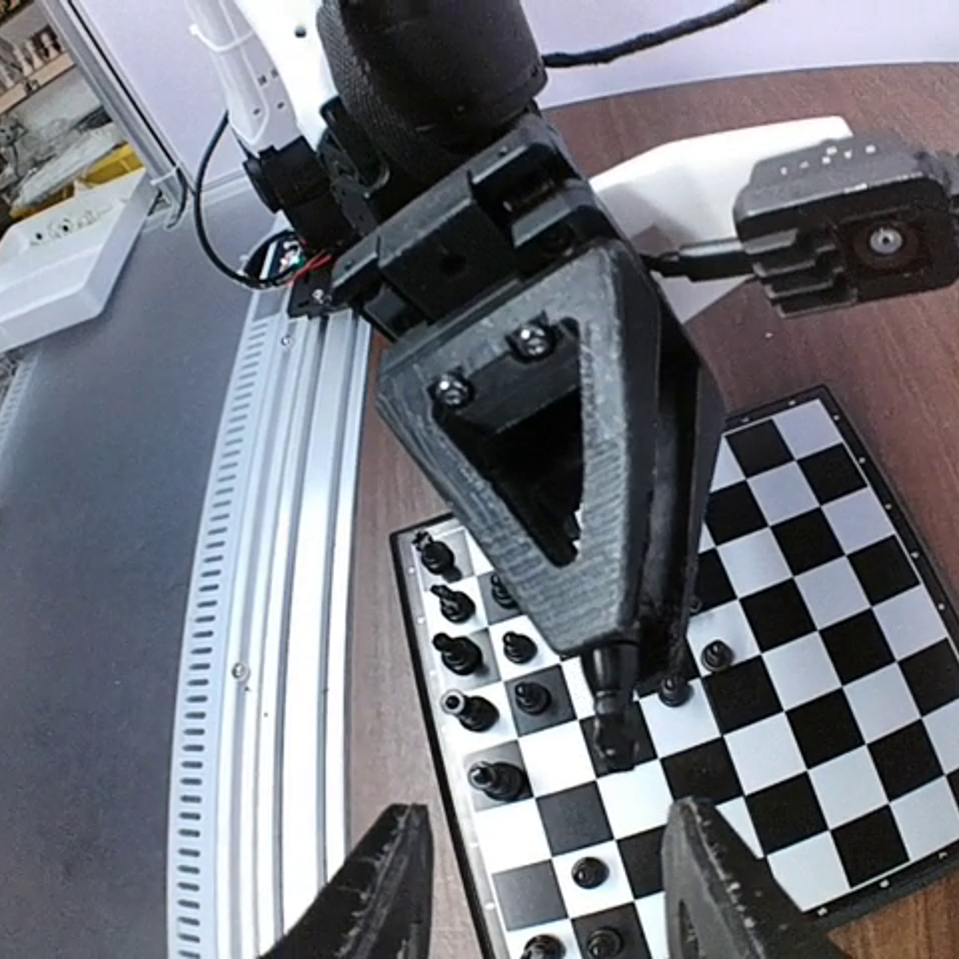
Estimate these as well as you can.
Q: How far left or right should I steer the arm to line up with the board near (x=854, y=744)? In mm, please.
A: right: 149 millimeters
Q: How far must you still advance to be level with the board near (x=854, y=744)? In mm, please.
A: 145 millimeters
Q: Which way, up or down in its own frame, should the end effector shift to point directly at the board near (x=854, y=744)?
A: down
